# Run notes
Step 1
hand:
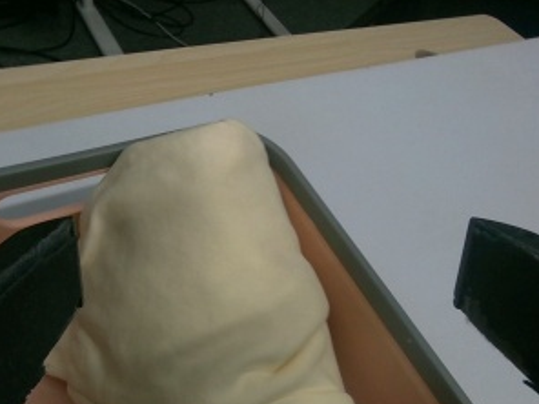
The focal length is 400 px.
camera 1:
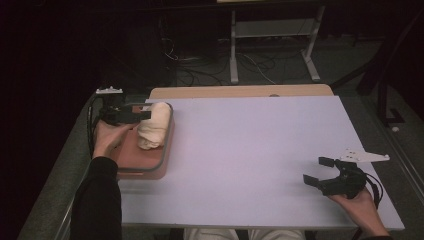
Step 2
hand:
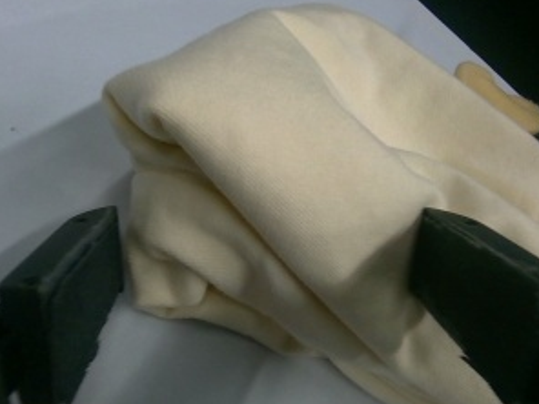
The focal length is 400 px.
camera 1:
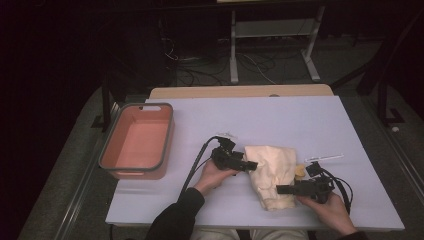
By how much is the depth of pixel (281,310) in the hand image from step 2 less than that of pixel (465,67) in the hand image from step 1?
431 mm

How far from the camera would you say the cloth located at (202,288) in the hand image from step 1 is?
143 mm

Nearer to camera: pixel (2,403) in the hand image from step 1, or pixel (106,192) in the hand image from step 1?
pixel (2,403) in the hand image from step 1

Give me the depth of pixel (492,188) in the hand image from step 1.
392 mm

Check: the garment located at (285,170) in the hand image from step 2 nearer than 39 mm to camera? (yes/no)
no

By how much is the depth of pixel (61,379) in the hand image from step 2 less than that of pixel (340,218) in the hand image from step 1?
257 mm

